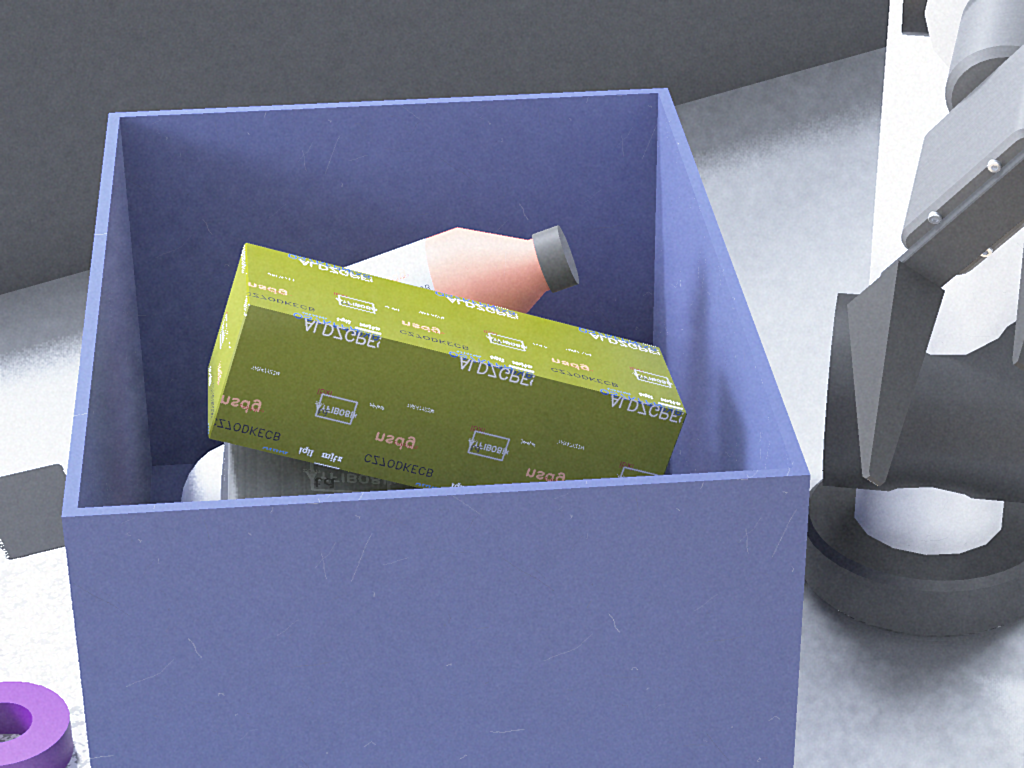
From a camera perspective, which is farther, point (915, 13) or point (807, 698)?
point (807, 698)

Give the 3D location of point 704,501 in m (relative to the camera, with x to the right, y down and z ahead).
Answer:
(0.078, 0.048, 1.024)

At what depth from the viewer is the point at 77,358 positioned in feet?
5.139

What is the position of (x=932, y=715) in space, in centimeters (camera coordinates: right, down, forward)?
(20.7, 16.3, 124.4)

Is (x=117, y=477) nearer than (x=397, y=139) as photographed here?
Yes

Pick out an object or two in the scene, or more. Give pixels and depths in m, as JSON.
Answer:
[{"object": "box", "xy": [429, 383], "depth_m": 1.106}]

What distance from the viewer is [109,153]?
1.301 m

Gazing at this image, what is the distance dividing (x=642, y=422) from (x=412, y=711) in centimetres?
16.8

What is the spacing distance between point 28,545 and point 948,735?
50.6cm

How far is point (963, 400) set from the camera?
1251 millimetres

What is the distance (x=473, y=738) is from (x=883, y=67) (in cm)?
101.7

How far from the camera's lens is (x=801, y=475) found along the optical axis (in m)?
1.022

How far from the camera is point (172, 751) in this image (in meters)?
1.062

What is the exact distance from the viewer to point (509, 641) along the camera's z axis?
1050 mm

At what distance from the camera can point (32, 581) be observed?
1.352 metres

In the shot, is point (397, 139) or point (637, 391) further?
point (397, 139)

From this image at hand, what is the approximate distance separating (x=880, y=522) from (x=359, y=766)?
1.181 feet

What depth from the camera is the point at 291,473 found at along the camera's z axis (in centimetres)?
115.3
